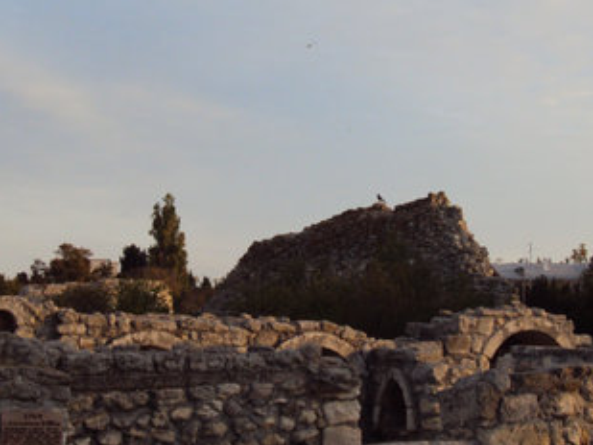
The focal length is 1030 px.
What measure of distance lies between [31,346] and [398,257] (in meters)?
20.4

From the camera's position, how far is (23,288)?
106 feet

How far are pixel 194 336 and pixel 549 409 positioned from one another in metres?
10.8

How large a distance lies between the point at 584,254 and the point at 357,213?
22953 millimetres

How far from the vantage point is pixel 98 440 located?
6857 millimetres

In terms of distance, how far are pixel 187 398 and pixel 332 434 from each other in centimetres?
118

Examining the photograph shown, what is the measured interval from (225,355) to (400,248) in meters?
19.7

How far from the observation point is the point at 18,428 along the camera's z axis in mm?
6157

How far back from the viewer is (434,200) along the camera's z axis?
90.5 ft

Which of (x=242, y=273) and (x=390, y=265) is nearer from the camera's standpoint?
(x=390, y=265)

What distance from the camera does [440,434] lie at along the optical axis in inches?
370

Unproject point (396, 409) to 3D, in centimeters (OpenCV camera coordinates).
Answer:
(156, 292, 1605)

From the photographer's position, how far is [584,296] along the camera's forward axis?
21223 mm

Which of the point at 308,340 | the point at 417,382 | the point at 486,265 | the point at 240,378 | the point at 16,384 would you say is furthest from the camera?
the point at 486,265

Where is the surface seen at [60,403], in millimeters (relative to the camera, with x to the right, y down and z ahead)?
(-1460, 1123, 6370)

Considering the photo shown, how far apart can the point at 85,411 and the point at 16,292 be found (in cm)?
2787

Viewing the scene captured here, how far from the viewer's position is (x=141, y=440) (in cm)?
698

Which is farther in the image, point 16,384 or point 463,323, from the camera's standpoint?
point 463,323

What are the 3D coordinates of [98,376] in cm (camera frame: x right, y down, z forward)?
(-131, 103, 683)

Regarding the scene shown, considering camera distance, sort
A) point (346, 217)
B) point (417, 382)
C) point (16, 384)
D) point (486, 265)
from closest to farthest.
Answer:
point (16, 384), point (417, 382), point (486, 265), point (346, 217)

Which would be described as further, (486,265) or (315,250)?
(315,250)

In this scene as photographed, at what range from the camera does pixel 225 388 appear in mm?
7261

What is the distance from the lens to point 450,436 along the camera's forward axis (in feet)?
29.1
